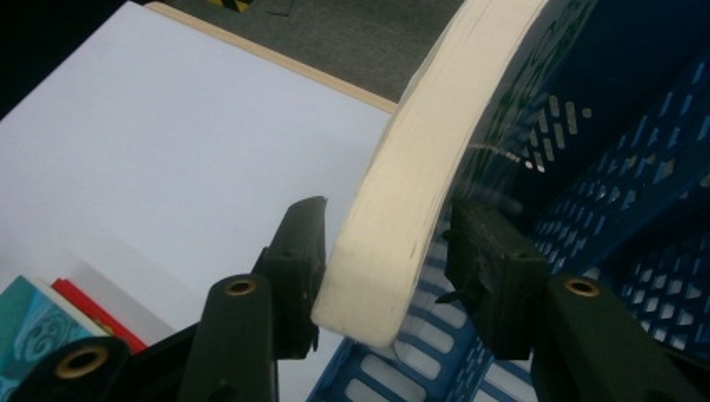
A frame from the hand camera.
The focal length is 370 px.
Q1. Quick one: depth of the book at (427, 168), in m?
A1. 0.074 metres

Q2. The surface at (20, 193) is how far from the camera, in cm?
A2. 40.3 centimetres

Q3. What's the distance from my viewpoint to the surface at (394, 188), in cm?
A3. 7.6 centimetres

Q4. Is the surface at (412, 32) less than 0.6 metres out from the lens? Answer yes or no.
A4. no

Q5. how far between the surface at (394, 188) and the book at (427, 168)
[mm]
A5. 8 millimetres

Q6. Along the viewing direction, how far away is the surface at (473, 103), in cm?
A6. 7.8 centimetres

